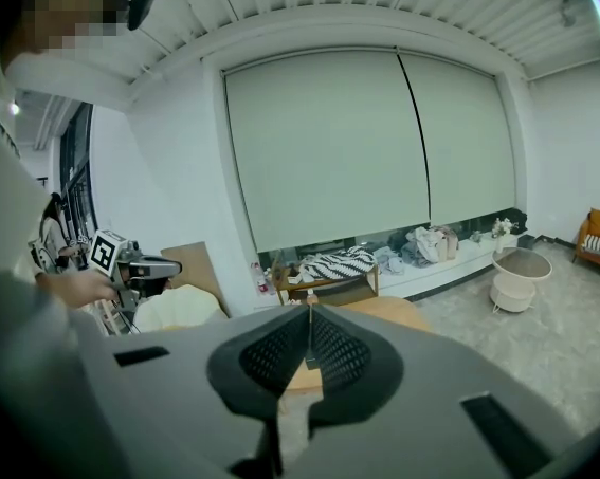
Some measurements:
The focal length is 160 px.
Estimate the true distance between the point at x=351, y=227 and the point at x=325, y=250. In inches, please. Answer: The distance is about 26.6 in.
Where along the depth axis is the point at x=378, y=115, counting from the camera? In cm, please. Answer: Roughly 105.3 cm from the viewpoint.
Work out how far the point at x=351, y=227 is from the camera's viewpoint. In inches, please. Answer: About 53.9 in from the camera.
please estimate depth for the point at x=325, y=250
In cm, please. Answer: 198.4 cm or so.
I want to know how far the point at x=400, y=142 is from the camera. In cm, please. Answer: Estimated at 110.0 cm.
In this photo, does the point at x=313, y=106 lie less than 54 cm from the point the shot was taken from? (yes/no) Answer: no
